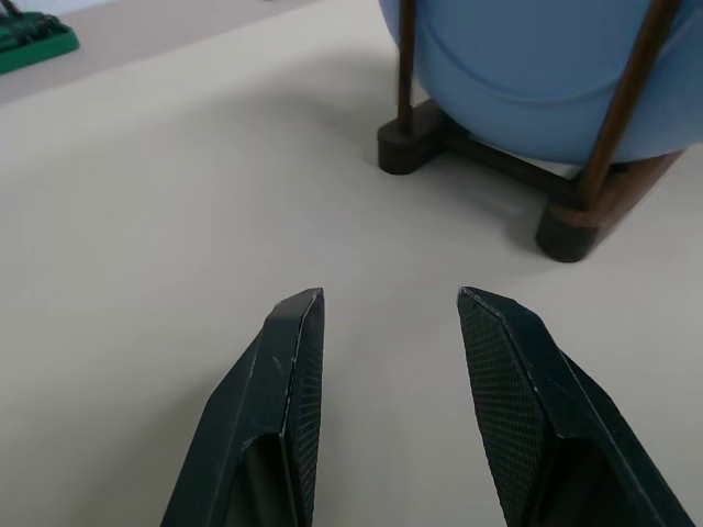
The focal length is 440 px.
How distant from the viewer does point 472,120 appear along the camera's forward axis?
199mm

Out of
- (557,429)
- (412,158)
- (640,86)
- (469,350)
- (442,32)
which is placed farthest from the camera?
(412,158)

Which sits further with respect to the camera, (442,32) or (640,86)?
(442,32)

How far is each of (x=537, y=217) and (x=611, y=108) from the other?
0.06 metres

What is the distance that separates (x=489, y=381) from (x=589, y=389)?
0.02 m

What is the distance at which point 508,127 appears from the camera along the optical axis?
18.7 centimetres

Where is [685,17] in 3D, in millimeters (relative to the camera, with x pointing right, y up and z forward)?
(95, 71, 122)

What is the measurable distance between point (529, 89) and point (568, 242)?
6.2 cm

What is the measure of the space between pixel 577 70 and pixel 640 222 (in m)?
0.09

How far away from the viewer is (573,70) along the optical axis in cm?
15.1

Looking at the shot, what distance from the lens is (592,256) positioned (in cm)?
18.4

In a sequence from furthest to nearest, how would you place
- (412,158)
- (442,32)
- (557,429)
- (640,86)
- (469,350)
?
(412,158), (442,32), (640,86), (469,350), (557,429)

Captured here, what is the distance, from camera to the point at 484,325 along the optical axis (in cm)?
8.5

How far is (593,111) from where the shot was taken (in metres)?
0.16

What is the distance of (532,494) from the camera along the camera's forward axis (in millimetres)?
65

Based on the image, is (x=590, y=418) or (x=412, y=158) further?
(x=412, y=158)

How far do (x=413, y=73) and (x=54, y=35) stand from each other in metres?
0.36

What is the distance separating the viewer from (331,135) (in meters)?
0.26

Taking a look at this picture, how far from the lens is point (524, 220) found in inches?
7.87

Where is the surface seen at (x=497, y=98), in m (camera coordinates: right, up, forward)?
(0.060, 0.070, 0.179)

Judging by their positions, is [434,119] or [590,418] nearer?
[590,418]

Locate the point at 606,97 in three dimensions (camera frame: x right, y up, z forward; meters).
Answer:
(0.089, 0.059, 0.149)
